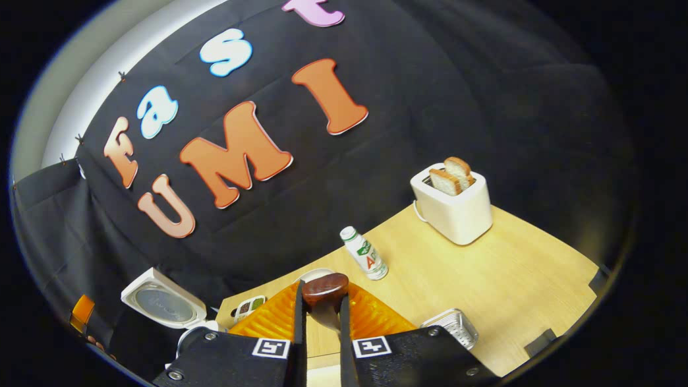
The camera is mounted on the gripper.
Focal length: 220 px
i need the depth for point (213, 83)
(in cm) 55.8
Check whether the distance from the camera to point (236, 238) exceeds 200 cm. no
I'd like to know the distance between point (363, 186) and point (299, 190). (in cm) 24.4
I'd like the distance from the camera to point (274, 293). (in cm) 69.9
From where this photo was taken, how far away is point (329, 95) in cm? 67.2
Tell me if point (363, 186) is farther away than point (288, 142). yes
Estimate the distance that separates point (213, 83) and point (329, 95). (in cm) 43.6
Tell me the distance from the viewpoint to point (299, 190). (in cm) 77.0
